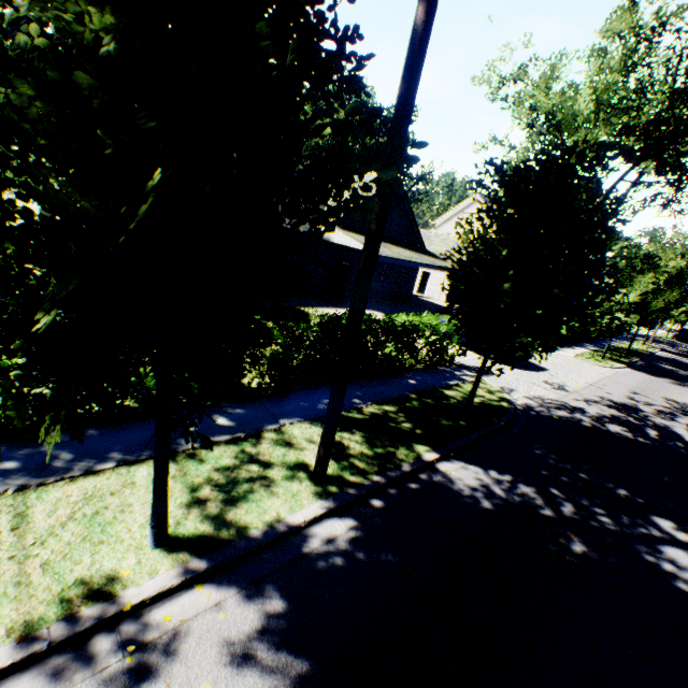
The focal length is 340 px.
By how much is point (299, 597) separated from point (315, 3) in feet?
17.2

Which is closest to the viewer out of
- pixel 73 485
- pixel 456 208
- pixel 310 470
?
pixel 73 485

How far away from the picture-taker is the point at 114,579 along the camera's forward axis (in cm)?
353

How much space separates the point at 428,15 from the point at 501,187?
4.24 metres

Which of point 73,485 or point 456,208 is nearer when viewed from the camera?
point 73,485

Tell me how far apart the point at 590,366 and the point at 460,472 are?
15.9 meters

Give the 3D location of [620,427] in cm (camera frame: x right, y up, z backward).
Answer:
(874, -263, -1086)

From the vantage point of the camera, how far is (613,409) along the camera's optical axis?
12.4m

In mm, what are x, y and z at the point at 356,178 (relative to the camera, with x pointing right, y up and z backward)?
(817, 10905, -22734)

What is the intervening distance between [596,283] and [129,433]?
90.8m

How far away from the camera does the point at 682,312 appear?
28.4 metres

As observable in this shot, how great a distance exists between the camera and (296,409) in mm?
7531

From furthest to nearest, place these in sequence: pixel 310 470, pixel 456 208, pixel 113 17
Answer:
pixel 456 208, pixel 310 470, pixel 113 17

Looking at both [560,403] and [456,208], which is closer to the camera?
[560,403]

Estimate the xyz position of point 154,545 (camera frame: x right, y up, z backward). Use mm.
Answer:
(-2161, -2296, -3918)

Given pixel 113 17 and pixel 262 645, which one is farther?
pixel 262 645

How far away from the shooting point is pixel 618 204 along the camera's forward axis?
29.4 meters

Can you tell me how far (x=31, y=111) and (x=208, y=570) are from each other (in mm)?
4273

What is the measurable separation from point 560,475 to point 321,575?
5954mm

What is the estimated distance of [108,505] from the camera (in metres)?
4.31

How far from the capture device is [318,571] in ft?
13.8

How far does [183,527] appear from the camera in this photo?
4254 mm

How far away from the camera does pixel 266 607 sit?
3.69 meters
